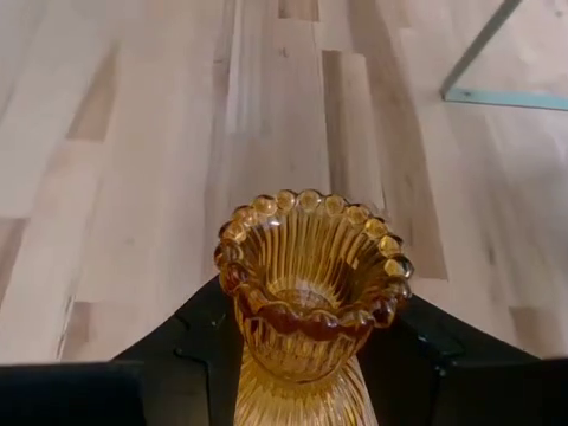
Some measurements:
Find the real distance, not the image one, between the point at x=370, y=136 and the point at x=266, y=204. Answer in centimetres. I get 28.0 cm.
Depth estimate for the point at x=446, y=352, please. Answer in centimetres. The camera is 6.2 cm from the point at x=446, y=352.
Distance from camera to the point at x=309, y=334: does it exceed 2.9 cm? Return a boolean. true
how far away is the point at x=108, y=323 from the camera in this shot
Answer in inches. 9.6 in from the camera.
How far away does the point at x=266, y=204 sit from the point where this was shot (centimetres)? Maybe 8.8 cm.
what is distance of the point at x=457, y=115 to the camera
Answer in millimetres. That's 376 mm.
